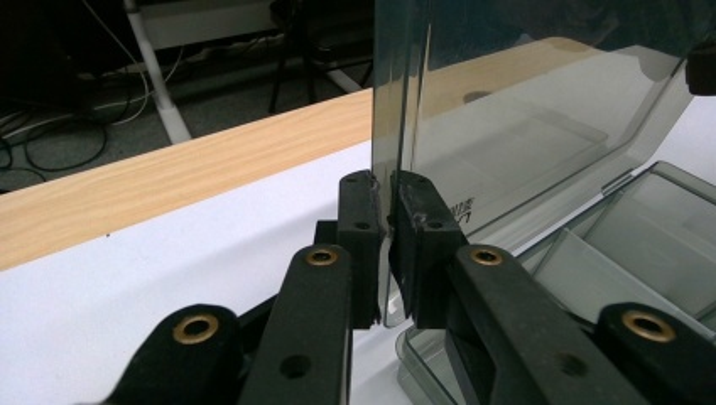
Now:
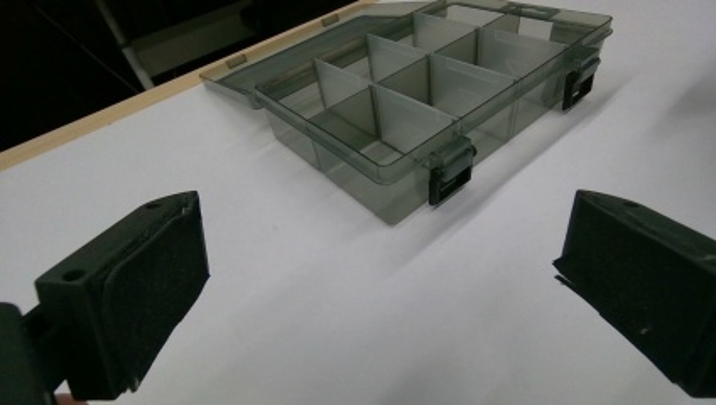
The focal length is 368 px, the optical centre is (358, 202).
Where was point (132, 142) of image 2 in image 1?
[141, 294]
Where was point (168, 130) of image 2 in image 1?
[202, 282]
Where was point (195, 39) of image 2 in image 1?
[213, 20]
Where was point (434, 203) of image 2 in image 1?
out of view
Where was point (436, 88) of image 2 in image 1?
hidden
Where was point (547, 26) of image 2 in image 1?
out of view
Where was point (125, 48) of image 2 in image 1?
[132, 13]
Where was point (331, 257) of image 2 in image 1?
out of view
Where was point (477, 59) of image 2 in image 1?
out of view
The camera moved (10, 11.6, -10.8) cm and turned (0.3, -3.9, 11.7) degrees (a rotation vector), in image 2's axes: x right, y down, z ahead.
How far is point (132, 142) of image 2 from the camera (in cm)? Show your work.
Match in image 1: (141, 294)
Lens distortion: small
Without the rotation = (141, 294) rotated by (-0.3, 3.9, -11.7) degrees = (195, 331)
Shift in y = 331 - 142 = 189 px
Pixels from centre = 331 - 202 = 129 px
Depth = (focal length · move down - pixels from centre · move ahead) / shift = (368 · 11.6 - 129 · (-10.8)) / 189 = (4268.8 - (-1393.2)) / 189 = 5662 / 189 = 30.0 cm
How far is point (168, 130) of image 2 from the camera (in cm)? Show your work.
Match in image 1: (202, 282)
Lens distortion: small
Without the rotation = (202, 282) rotated by (-0.3, 3.9, -11.7) degrees = (249, 309)
Shift in y = 309 - 130 = 179 px
Pixels from centre = 309 - 202 = 107 px
Depth = (focal length · move down - pixels from centre · move ahead) / shift = (368 · 11.6 - 107 · (-10.8)) / 179 = (4268.8 - (-1155.6)) / 179 = 5424.4 / 179 = 30.3 cm
